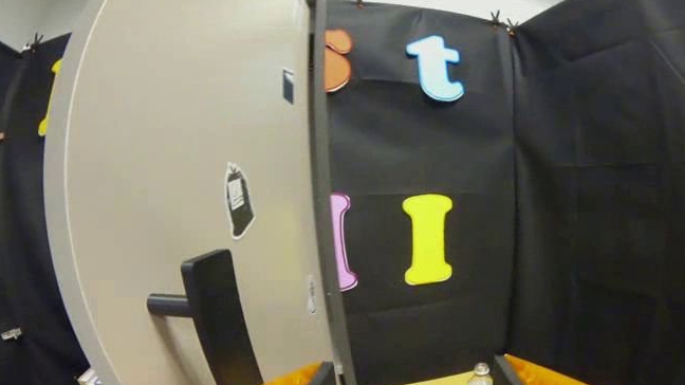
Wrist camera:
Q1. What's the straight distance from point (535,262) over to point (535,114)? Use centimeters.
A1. 53 centimetres.

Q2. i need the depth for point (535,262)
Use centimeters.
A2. 91 centimetres.

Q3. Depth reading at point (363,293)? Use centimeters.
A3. 93 centimetres.

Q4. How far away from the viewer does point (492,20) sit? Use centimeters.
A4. 100 centimetres.

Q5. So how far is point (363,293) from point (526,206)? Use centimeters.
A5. 58 centimetres.

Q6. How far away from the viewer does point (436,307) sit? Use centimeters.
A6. 95 centimetres.

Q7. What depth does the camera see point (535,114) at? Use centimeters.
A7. 92 centimetres.

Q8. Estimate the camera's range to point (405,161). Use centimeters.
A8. 96 centimetres.

